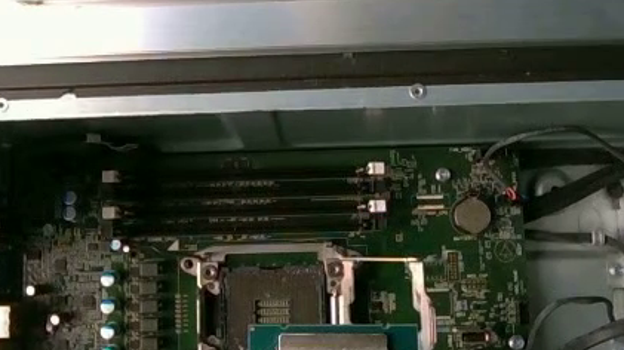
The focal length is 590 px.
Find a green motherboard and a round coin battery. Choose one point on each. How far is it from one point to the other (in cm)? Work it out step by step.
Green motherboard: pixel (470, 313), depth ≈ 32.6 cm
Round coin battery: pixel (470, 211), depth ≈ 32.7 cm
Difference in the image plane ≈ 5.7 cm
Depth difference = 32.7 − 32.6 = 0.1 cm
Total distance = √(difference in the image plane² + depth difference²) = √(5.7² + 0.1²) = 5.7 cm
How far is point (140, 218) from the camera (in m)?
0.337
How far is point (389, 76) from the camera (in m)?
0.191
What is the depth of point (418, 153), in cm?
33.8
